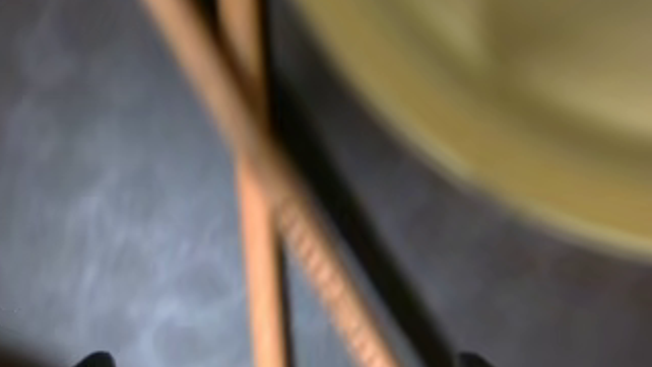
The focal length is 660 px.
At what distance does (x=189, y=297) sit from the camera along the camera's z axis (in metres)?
0.151

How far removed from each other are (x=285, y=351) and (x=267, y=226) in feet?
0.104

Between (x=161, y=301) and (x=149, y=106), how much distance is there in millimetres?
46

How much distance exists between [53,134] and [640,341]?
137mm

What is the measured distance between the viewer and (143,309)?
153mm

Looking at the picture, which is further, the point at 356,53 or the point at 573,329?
the point at 573,329

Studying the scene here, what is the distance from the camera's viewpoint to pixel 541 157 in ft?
0.432

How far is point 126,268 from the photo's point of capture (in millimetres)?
150

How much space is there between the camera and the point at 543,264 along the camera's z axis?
0.147 m

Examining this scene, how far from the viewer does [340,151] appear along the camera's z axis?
140 mm

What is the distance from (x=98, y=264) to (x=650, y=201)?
0.385ft

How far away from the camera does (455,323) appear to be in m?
0.152

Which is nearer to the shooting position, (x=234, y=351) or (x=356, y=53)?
(x=356, y=53)

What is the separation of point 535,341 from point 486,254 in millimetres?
24

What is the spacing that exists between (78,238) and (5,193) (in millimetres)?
19

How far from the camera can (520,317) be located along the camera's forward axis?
0.151 metres

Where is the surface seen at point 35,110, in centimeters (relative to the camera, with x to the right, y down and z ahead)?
(-6.3, -1.6, 13.9)

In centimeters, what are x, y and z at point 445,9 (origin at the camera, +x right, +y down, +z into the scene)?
(2.3, -3.4, 13.0)

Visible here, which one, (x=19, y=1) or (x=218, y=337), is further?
(x=218, y=337)

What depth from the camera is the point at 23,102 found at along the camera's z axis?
13.9cm

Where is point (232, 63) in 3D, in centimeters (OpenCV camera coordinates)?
(-1.9, -2.4, 13.0)
